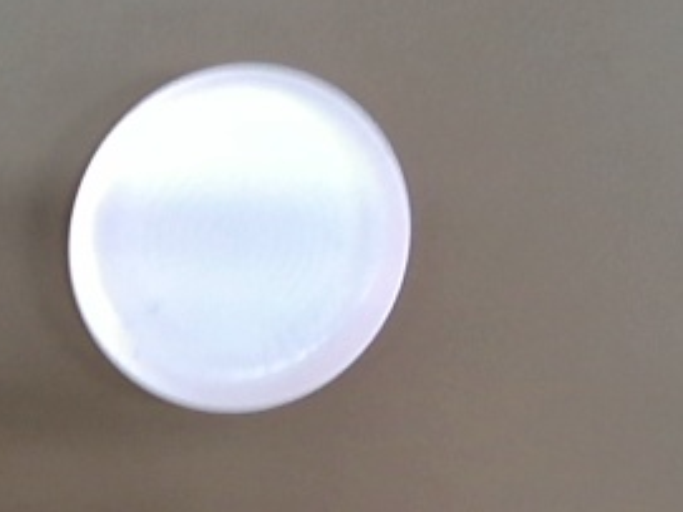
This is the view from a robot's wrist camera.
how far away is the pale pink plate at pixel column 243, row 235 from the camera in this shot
54.1 cm.
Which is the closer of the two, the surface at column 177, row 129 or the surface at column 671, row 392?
The surface at column 177, row 129.
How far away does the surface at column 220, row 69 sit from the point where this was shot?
50.3 cm.
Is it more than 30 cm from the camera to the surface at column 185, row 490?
Yes.
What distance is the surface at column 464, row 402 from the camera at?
60.7 cm.
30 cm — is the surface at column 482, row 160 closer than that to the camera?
No.
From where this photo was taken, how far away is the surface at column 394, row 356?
58.5 cm.
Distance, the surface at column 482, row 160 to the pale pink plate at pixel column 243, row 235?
14.2 cm.
